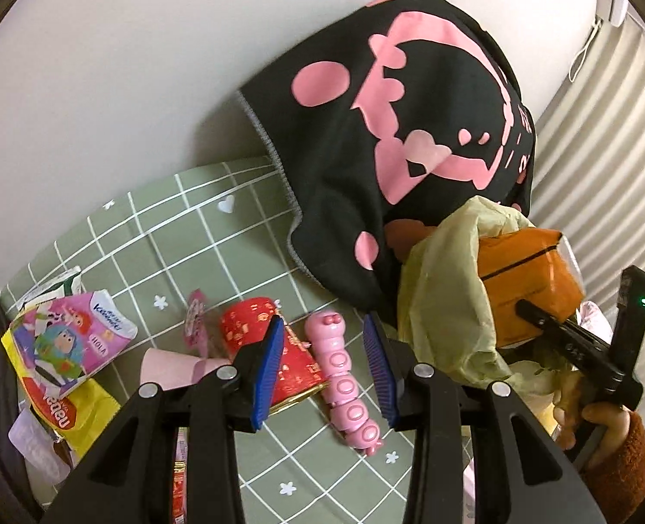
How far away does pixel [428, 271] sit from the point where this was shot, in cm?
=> 24.2 cm
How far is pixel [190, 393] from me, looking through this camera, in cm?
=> 6.9 cm
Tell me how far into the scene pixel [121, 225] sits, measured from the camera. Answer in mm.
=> 184 mm
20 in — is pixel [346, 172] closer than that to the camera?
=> yep
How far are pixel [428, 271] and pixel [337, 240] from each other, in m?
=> 0.094 m
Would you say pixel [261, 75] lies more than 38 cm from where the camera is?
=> nope
